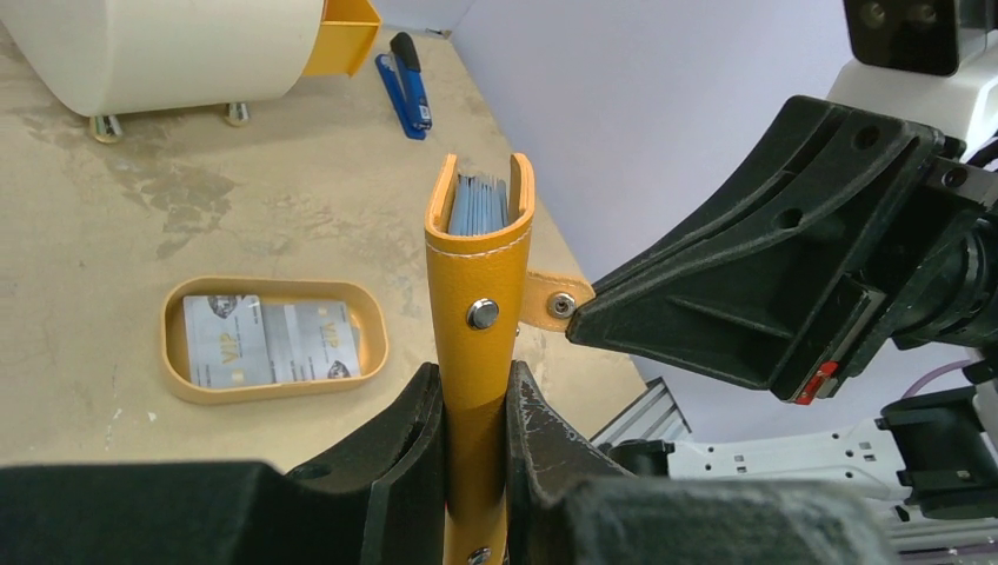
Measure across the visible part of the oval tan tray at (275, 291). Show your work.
Physical span ≈ 18.9 cm
Edges: (161, 340), (386, 340)
Span in pixels = 386 - 161 = 225 px
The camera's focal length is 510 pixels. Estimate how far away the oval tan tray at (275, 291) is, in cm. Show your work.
Distance = focal length × physical span / span in pixels = 510 × 18.9 / 225 = 42.8 cm
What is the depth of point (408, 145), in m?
0.716
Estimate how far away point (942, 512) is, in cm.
40.3
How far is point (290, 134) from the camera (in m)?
0.593
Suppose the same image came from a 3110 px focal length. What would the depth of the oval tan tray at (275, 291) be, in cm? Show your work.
Distance = focal length × physical span / span in pixels = 3110 × 18.9 / 225 = 261.2 cm
